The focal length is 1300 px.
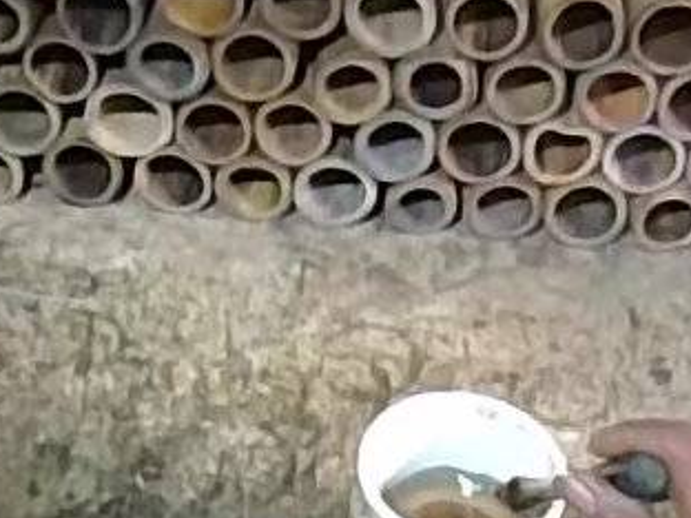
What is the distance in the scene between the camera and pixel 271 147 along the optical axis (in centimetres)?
89.2

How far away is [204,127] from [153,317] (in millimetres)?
141

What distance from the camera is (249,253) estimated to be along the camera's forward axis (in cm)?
89.2

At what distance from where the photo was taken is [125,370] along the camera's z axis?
80.6 centimetres

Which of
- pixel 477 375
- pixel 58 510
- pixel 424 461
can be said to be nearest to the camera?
pixel 424 461

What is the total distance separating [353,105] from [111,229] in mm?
193

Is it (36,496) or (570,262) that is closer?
(36,496)

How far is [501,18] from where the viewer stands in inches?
32.12

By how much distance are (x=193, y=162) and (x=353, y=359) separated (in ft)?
0.62

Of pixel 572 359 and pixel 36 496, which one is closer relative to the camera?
pixel 36 496

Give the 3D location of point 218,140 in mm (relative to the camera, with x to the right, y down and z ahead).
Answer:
(-88, -82, 897)

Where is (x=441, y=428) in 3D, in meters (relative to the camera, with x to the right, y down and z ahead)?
(0.047, 0.082, 0.627)

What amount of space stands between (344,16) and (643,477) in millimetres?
439

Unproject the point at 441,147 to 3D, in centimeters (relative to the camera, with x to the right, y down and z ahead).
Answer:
(6.4, -7.4, 86.8)

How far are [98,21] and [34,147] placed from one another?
0.388 feet

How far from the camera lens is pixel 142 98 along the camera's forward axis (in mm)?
864

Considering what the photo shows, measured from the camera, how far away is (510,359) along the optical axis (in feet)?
2.69

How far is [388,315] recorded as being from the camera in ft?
2.78

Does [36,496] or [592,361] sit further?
[592,361]

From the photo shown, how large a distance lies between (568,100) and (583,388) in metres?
0.19

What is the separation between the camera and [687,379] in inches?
31.99

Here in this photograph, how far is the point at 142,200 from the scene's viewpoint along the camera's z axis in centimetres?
92.5

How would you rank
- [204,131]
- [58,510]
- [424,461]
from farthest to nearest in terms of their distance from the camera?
[204,131] > [58,510] > [424,461]
